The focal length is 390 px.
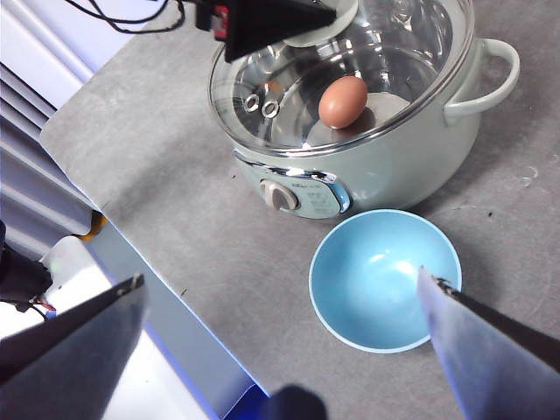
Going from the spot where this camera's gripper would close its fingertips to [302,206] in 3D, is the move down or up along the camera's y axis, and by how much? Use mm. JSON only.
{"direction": "up", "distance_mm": 28}

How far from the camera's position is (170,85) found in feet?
2.216

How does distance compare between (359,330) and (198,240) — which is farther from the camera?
(198,240)

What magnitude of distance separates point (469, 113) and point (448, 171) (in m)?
0.075

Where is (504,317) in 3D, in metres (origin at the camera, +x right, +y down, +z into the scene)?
(0.056, 0.028, 0.102)

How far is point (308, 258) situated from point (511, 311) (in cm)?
18.7

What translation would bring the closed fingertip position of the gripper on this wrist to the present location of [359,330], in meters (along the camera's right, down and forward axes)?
(0.062, 0.079, 0.208)

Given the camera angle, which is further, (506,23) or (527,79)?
(506,23)

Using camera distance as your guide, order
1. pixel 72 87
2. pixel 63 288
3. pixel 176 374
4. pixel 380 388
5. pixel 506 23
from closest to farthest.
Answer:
pixel 380 388 < pixel 176 374 < pixel 506 23 < pixel 63 288 < pixel 72 87

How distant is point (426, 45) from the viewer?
37.7cm

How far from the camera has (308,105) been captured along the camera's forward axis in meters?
0.455

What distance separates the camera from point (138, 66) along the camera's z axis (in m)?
0.748

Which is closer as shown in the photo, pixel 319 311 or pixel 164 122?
pixel 319 311

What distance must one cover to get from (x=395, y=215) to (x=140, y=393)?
322 mm

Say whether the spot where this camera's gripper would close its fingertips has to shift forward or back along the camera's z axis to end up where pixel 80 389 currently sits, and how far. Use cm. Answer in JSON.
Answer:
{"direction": "back", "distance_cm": 4.1}

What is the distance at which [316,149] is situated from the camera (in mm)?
303

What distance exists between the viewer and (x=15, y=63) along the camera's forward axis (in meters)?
1.237

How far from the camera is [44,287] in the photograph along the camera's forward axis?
53.6 cm

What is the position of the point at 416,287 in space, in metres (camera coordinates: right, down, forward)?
(0.114, 0.070, 0.350)

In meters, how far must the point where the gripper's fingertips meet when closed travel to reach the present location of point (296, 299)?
0.271

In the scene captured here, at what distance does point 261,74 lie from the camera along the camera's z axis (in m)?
0.421

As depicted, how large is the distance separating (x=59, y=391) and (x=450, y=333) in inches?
3.93

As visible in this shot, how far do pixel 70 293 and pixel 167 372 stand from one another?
0.198 m

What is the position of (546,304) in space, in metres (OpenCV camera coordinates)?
(0.205, 0.075, 0.313)

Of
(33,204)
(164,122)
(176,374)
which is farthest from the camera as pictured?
(33,204)

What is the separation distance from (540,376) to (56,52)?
1552 millimetres

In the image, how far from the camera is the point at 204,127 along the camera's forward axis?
58.6 cm
